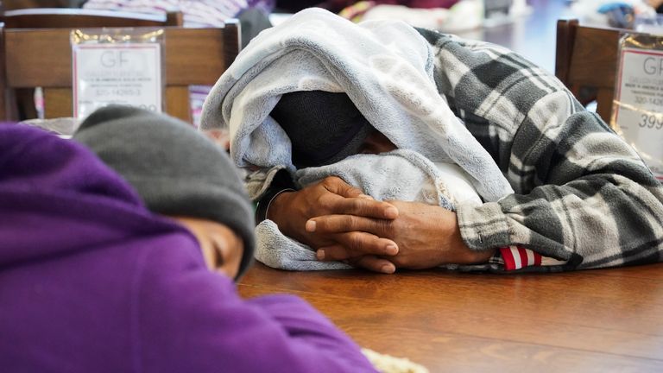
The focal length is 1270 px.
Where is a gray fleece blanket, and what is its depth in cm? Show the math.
Pixel: (375, 91)
Edges: (214, 86), (507, 182)
Size in the image = √((507 - 214)² + (182 - 86)²) = 308 px
Physical size ≈ 51.8 cm
Depth = focal length · physical size / size in the image = 1270 · 51.8 / 308 = 213.6 cm
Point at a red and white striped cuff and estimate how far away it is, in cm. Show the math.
Pixel: (519, 257)
Edges: (501, 256), (540, 260)
Size in the image = √((540 - 501)² + (260 - 256)²) = 39 px
Physical size ≈ 6.4 cm
Depth = focal length · physical size / size in the image = 1270 · 6.4 / 39 = 208.4 cm
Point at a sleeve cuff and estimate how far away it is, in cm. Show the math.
Pixel: (483, 226)
Edges: (456, 210), (511, 243)
Size in the image = √((511 - 456)² + (243 - 210)²) = 64 px
Physical size ≈ 10.6 cm
Depth = focal length · physical size / size in the image = 1270 · 10.6 / 64 = 210.3 cm
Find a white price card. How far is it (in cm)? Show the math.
Pixel: (116, 76)
Edges: (73, 80), (161, 72)
Size in the image = √((161 - 73)² + (80 - 72)²) = 88 px
Physical size ≈ 19.3 cm
Depth = focal length · physical size / size in the image = 1270 · 19.3 / 88 = 278.5 cm
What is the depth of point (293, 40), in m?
2.076
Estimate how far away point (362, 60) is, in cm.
212.6
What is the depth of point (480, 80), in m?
2.259
